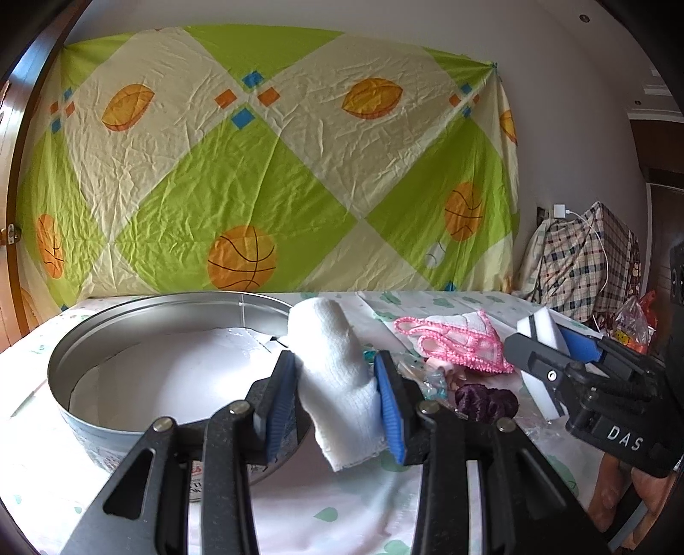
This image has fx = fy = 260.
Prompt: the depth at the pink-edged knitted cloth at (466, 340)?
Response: 23.2 cm from the camera.

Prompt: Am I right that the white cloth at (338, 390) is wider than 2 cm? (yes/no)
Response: Yes

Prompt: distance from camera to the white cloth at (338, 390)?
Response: Close to 10.1 cm.

